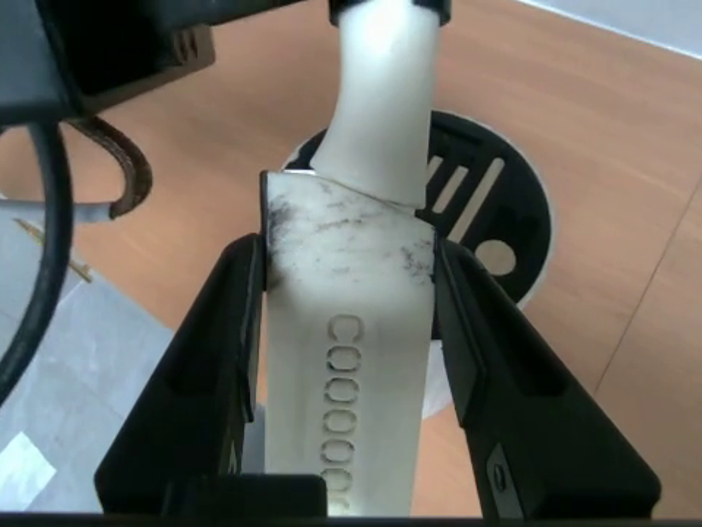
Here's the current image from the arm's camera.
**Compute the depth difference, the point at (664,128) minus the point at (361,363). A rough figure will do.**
Something like 0.41 m.

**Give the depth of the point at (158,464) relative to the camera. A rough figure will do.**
0.07 m or so.

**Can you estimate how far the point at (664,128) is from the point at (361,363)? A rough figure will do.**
Roughly 0.55 m in a straight line.

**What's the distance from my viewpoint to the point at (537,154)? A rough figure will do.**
The depth is 0.52 m.

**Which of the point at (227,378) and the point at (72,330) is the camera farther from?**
The point at (72,330) sits farther back.

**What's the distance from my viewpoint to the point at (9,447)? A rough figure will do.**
About 1.18 m.

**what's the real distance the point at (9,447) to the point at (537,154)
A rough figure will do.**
1.41 m or so.

